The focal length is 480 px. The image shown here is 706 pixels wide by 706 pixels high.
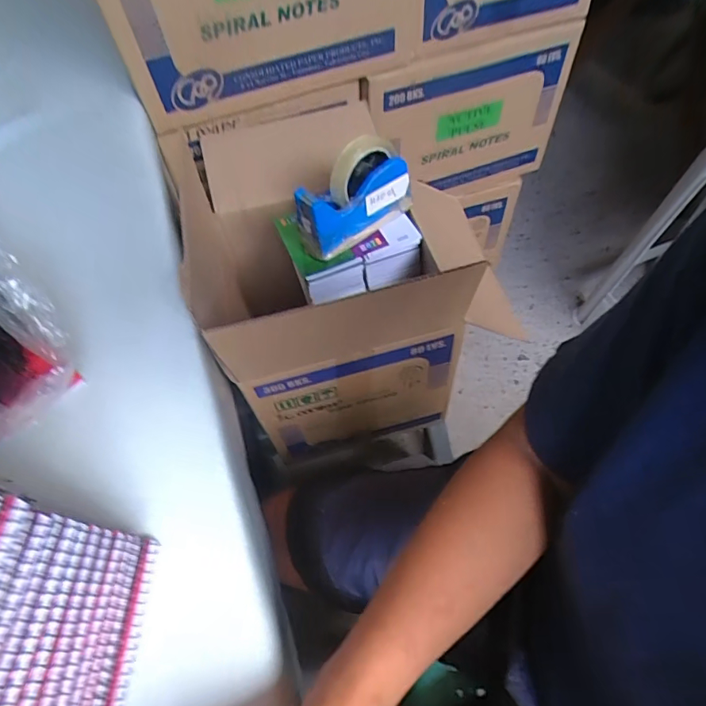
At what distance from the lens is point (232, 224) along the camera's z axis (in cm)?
73.6

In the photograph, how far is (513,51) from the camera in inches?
30.66

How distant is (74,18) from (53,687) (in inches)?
28.04

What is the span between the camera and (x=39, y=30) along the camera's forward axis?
0.628 m

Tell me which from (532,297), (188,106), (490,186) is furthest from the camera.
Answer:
(532,297)

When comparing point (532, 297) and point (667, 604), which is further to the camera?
point (532, 297)

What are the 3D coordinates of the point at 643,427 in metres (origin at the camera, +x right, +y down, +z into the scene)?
(0.136, 0.035, 0.223)

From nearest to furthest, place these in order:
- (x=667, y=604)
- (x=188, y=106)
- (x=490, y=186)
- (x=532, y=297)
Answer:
(x=667, y=604) → (x=188, y=106) → (x=490, y=186) → (x=532, y=297)

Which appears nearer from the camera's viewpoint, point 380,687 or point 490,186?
point 380,687

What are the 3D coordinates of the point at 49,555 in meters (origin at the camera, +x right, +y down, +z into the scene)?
(-0.151, 0.101, 0.237)

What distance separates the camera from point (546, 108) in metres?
0.901

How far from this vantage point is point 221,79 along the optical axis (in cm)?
66.3

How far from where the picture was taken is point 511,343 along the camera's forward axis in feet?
4.289

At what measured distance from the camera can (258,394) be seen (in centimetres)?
57.2

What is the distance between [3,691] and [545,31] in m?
1.002

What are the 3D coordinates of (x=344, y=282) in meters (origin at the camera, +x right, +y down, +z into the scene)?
(-0.012, -0.099, 0.661)

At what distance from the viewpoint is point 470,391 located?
124.8 cm

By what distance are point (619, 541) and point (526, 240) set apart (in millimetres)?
1451

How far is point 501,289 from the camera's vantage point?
1.392 m

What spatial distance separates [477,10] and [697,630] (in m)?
0.830

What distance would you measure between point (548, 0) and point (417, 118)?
26.0 centimetres

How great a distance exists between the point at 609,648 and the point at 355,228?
525 millimetres

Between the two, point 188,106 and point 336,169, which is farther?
point 188,106
